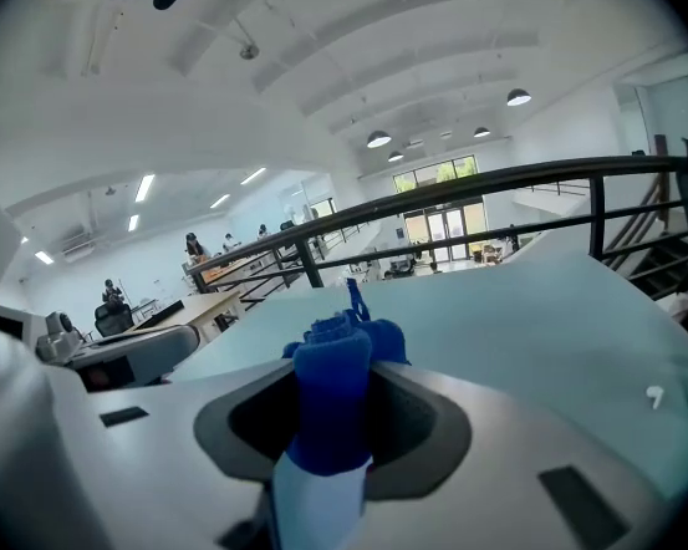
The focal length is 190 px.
**Question:** Give me the depth of the spot at pixel <315, 234>. Round it.
**Answer:** 0.9 m or so.

**Question:** Could you estimate how far the spot at pixel <329, 265> is from the camera? Round it.
**Answer:** Depth: 1.0 m.

**Question:** Quick one: depth of the spot at pixel <387, 232>? Round it.
**Answer:** The camera is 7.2 m from the spot at pixel <387, 232>.

**Question:** is the camera less than 0.2 m away from the cloth located at <336, 382>
**Answer:** Yes.

**Question:** What is the distance between the spot at pixel <312, 135> and the spot at pixel <492, 151>, measured point to point? Round it.
**Answer:** It's about 5.7 m.

**Question:** Work out which of the spot at pixel <468, 375> and the spot at pixel <312, 135> is closer to the camera.
**Answer:** The spot at pixel <468, 375>, it seems.

